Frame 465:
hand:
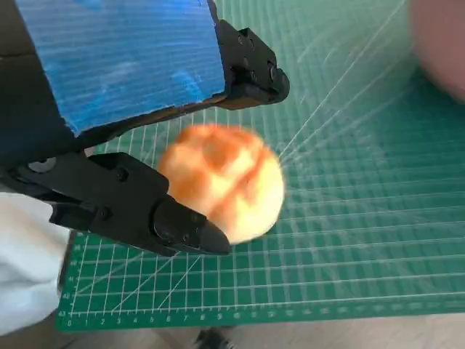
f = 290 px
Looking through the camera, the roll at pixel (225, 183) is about 0.14 m away.
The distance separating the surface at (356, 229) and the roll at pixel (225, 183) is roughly 0.09 m.
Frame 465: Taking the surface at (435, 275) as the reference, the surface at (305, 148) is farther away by 0.05 m.
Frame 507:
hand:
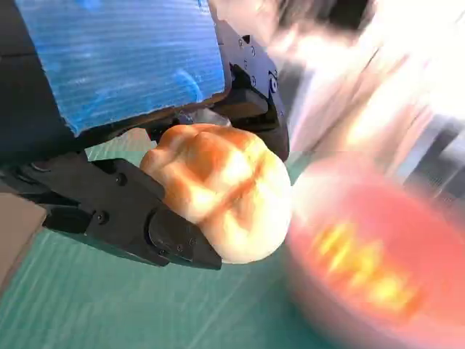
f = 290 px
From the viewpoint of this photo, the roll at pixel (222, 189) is 0.11 m away.
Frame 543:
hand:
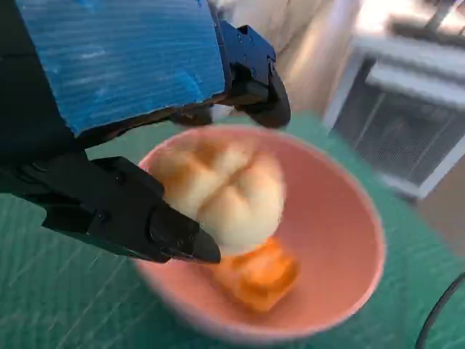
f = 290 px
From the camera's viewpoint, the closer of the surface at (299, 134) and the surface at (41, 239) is the surface at (41, 239).
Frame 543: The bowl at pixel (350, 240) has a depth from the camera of 0.24 m.
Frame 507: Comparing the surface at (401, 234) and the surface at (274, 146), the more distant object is the surface at (401, 234).
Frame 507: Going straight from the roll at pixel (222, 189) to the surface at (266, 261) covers 0.21 m.
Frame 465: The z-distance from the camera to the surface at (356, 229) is 0.17 m.
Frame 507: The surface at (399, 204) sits 0.33 m from the camera.
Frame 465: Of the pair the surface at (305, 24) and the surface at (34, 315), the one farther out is the surface at (305, 24).
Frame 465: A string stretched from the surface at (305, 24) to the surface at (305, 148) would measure 0.14 m.
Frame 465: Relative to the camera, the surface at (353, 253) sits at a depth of 0.16 m.
